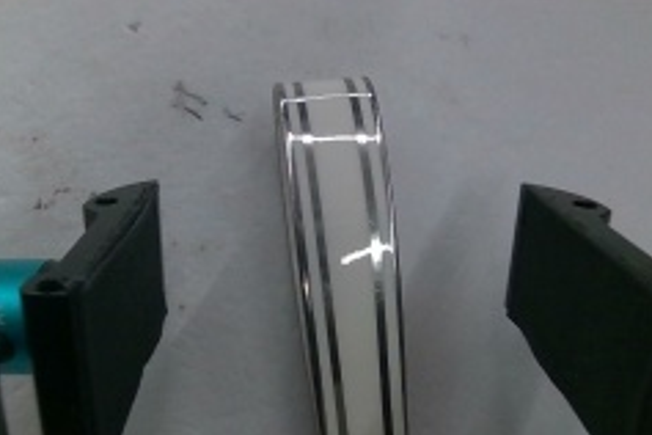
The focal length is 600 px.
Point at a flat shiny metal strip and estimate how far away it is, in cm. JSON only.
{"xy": [348, 290], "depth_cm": 9.3}
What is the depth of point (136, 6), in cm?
12.8
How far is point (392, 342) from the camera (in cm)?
9.4
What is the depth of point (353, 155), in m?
0.10
